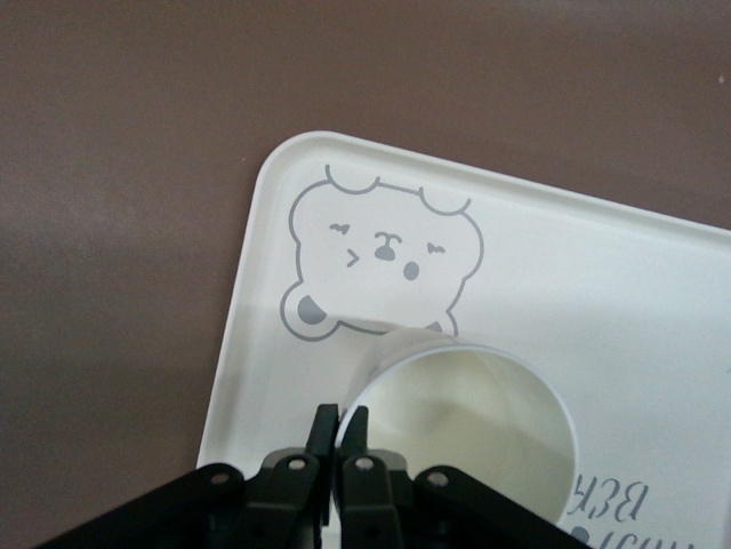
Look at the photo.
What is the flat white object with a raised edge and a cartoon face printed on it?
A tray
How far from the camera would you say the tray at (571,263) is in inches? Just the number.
9.6
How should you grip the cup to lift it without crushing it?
Gently, by its rim or wall
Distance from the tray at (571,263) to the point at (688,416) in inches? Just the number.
4.5
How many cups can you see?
One
